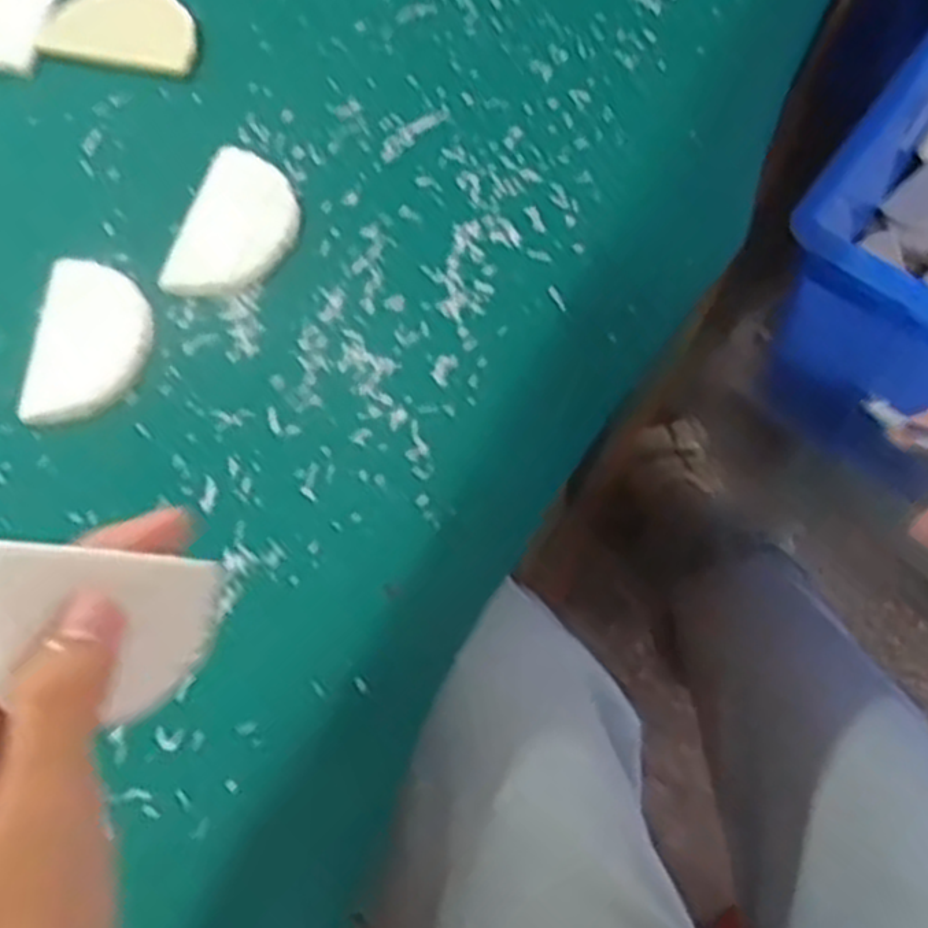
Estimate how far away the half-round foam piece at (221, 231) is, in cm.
44.5
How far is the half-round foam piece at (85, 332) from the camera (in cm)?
42.5
